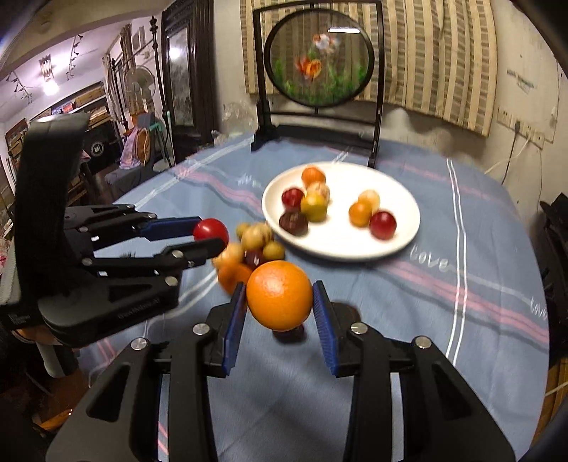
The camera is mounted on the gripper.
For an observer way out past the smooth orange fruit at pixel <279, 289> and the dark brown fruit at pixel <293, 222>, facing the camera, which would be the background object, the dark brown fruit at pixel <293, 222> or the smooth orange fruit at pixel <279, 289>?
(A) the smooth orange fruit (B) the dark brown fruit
A

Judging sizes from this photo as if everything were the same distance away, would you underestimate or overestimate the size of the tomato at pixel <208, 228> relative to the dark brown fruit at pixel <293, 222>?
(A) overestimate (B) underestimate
A

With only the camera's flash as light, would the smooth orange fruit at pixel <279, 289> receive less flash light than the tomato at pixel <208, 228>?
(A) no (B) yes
A

